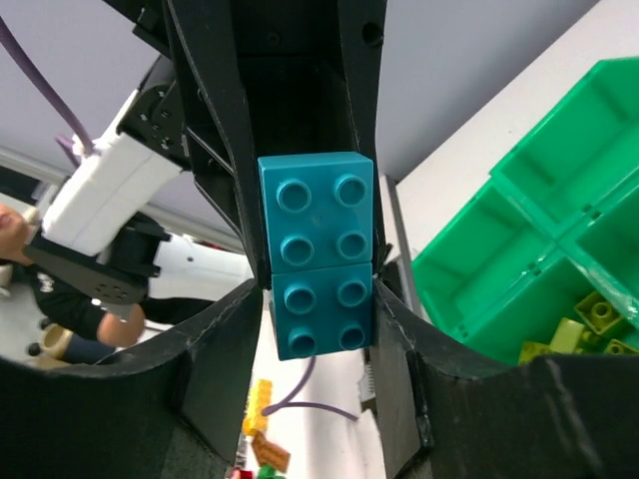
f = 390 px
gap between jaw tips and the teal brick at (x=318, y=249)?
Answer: roughly 3.4 centimeters
